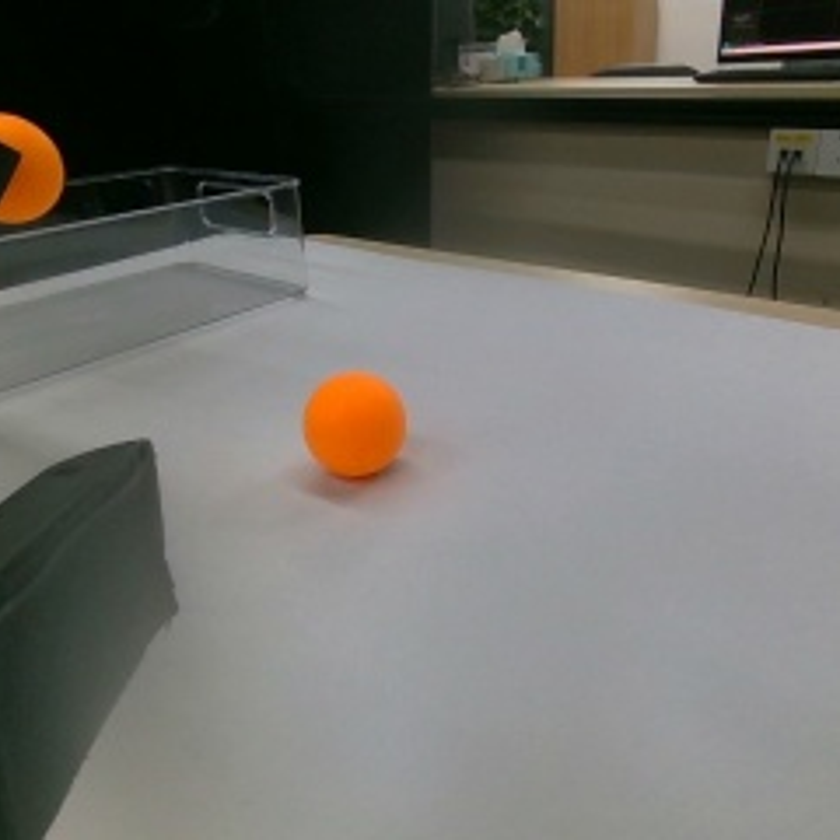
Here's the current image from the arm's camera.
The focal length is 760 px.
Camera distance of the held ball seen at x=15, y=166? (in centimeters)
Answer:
26.7 centimeters
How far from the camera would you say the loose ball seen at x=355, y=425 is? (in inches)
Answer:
10.9 inches
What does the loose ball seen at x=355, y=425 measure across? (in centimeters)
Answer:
3.9 centimeters
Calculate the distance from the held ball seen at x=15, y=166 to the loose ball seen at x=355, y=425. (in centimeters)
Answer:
15.1 centimeters
